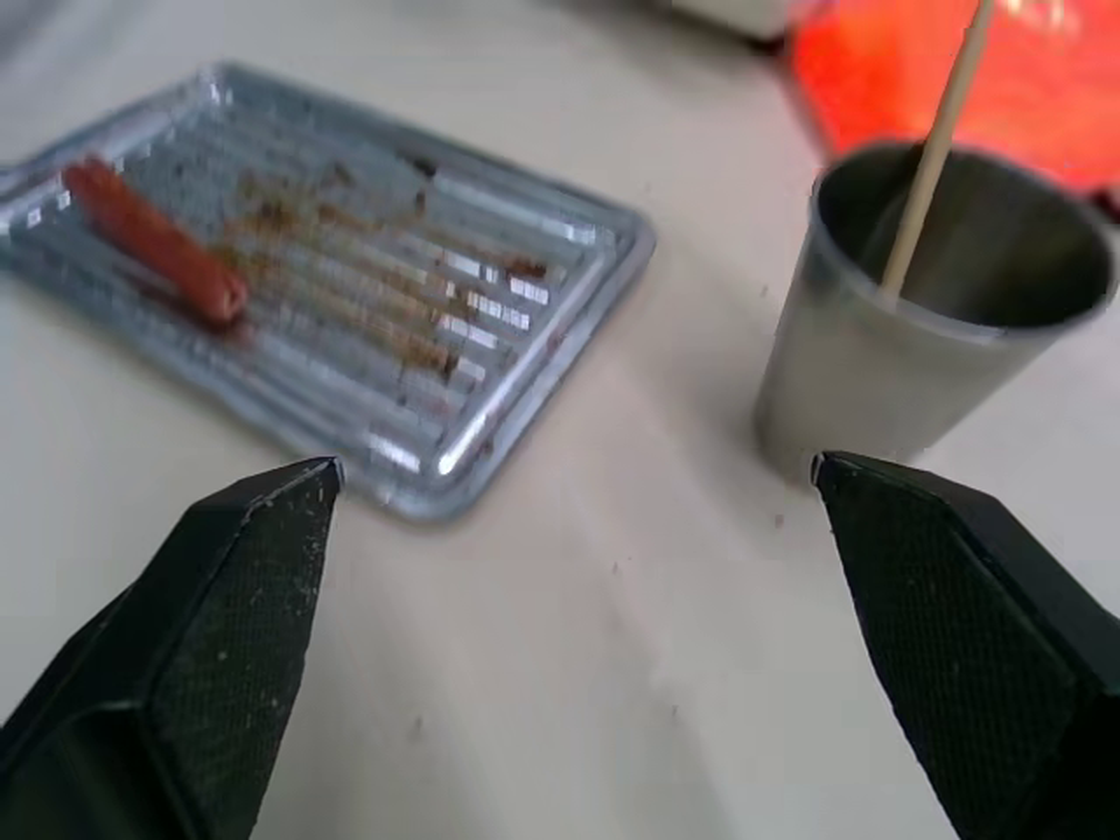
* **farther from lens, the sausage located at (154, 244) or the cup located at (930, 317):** the sausage
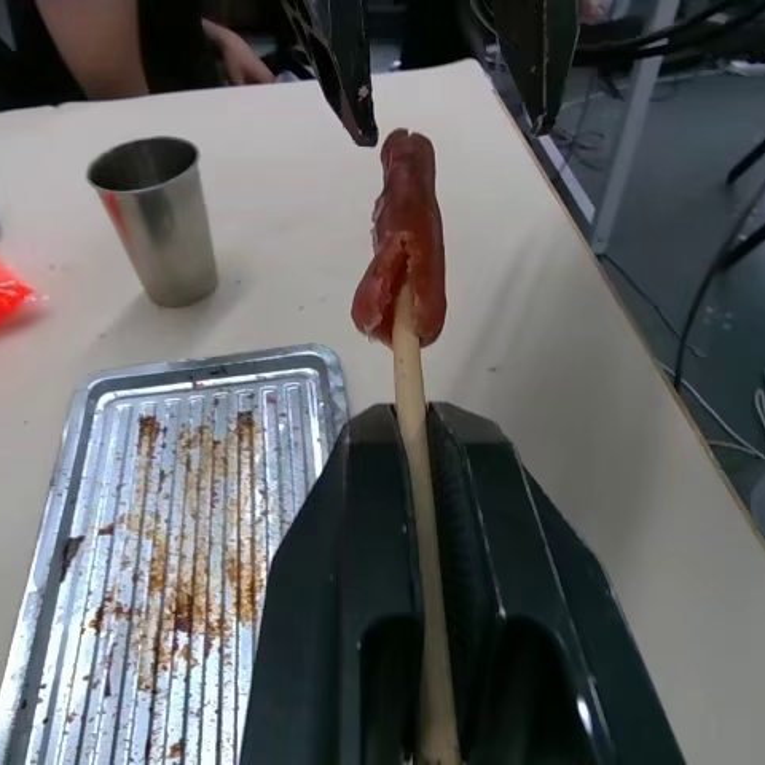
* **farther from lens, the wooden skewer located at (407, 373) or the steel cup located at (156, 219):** the steel cup
